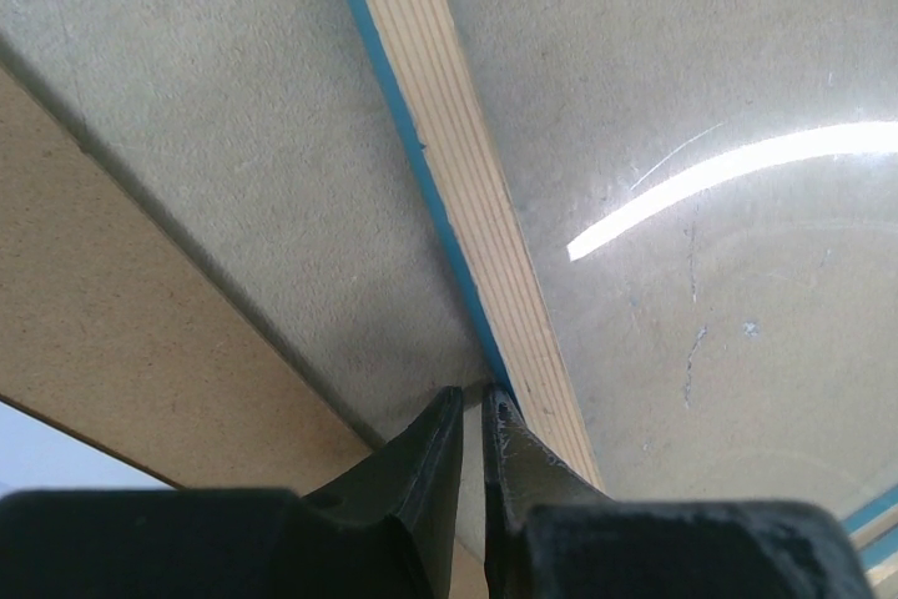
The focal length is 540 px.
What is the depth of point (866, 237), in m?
0.19
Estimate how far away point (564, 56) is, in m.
0.13
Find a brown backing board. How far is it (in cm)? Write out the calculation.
Location: (110, 342)
Edge pixels: (9, 397), (169, 242)
Apparent size = √((169 - 9)² + (397 - 242)²) = 223 px
Actual size ≈ 4.5 cm
Depth = focal length × actual size / apparent size = 540 × 4.5 / 223 = 10.9 cm
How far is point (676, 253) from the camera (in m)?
0.16
